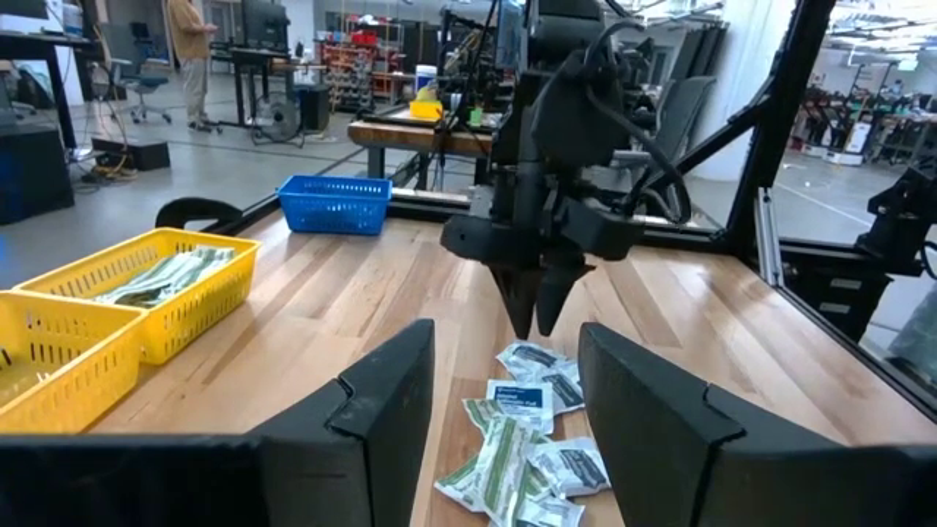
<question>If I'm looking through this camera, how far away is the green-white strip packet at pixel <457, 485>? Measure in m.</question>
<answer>I'd estimate 0.291 m.</answer>
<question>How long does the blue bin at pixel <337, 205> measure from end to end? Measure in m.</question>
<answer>It's about 0.141 m long.</answer>
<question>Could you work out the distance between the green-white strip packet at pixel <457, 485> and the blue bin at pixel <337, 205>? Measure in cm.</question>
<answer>Somewhere around 46.4 cm.</answer>
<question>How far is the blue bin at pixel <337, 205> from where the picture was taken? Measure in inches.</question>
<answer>The camera is 25.9 in from the blue bin at pixel <337, 205>.</answer>
